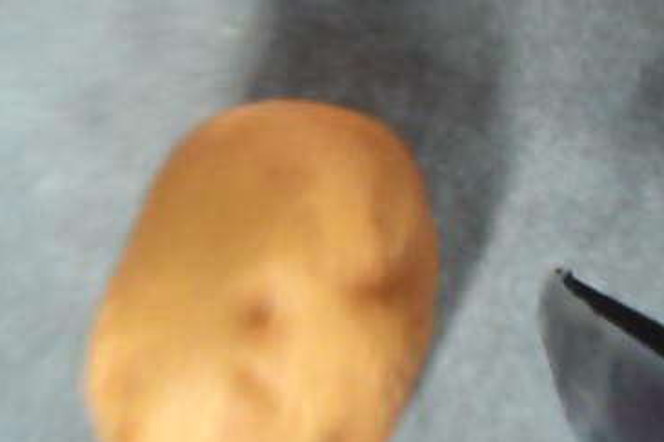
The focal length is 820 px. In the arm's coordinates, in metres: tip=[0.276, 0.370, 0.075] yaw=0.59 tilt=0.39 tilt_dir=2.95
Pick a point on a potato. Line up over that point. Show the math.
Potato: at (264, 322)
Where the gripper would land: (274, 283)
Error right in the picture ≈ -0.001 m
Error up in the picture ≈ -0.007 m
Picture right, in the arm's axes = (cos(yaw), sin(yaw)) = (cos(0.59), sin(0.59)) = (0.831, 0.556)
Picture up, in the arm's axes = (-sin(yaw), cos(yaw)) = (-0.556, 0.831)
Move = error right * picture right + error up * picture up = -0.001 * (0.831, 0.556) + (-0.007) * (-0.556, 0.831) = (0.003, -0.006) m
Goal = tip + move = (0.276, 0.370) + (0.003, -0.006) = (0.279, 0.364) m
Distance to move = sqrt(0.003^2 + (-0.006)^2) = 0.007 m
Lined up to begin with (within 0.02 m)? 0.007 < 0.02, so yes
